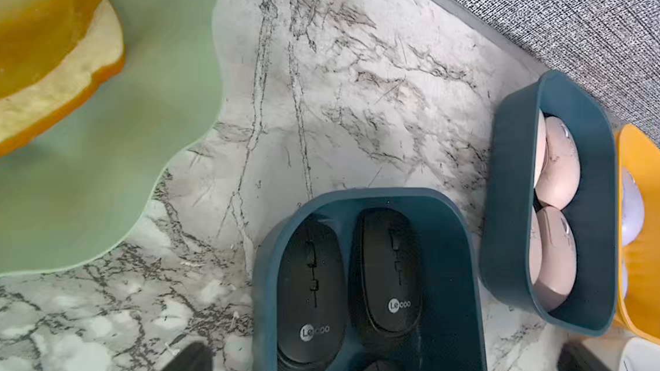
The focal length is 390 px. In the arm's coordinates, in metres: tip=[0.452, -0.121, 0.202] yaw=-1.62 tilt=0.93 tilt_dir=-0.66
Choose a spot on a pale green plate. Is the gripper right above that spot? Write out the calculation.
Pale green plate: pixel (48, 207)
Where the gripper would land: (193, 290)
Offset right in the picture ≈ -0.073 m
Offset up in the picture ≈ 0.041 m
Picture right, in the arm's axes = (cos(yaw), sin(yaw)) = (cos(-1.62), sin(-1.62)) = (-0.049, -0.999)
Picture up, in the arm's axes = (-sin(yaw), cos(yaw)) = (0.999, -0.049)
Move = offset right × picture right + offset up × picture up = -0.073 × (-0.049, -0.999) + 0.041 × (0.999, -0.049) = (0.045, 0.071) m
New position = tip + move = (0.452, -0.121) + (0.045, 0.071) = (0.497, -0.050) m
Distance to move = √(0.045² + 0.071²) = 0.084 m
Lined up (within 0.02 m)? 0.084 ≥ 0.02, so no
